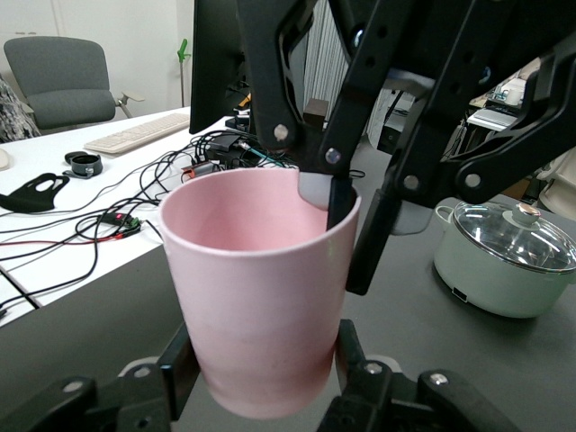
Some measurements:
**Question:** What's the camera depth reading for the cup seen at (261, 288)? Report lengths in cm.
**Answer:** 9.7 cm.

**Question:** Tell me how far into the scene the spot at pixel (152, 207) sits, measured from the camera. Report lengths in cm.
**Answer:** 84.1 cm.

